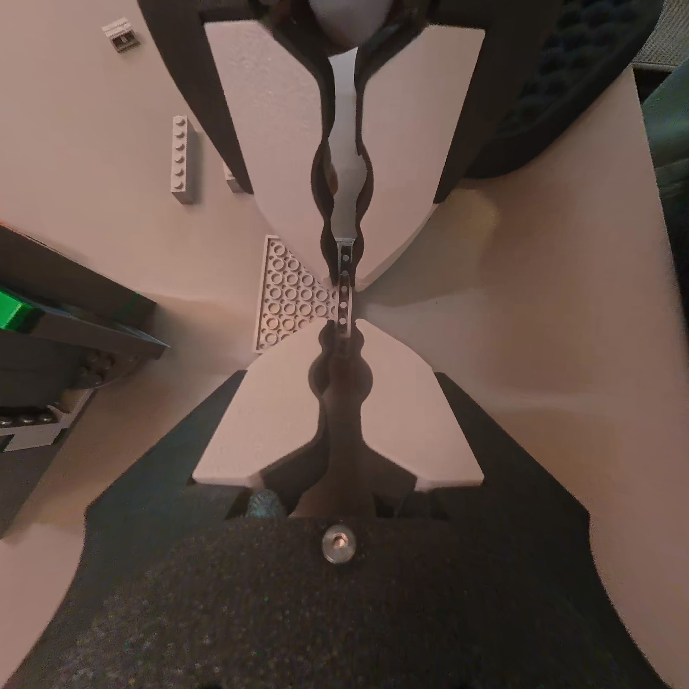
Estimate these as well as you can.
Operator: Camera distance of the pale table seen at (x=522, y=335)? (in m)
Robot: Approx. 0.150 meters.
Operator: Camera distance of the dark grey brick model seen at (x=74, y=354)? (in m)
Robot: Approx. 0.132 meters.
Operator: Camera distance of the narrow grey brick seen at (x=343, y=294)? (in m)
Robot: Approx. 0.151 meters.
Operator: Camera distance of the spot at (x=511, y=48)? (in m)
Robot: Approx. 0.067 meters.
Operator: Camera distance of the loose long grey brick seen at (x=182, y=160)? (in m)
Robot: Approx. 0.159 meters.
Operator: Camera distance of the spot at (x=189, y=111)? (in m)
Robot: Approx. 0.176 meters.
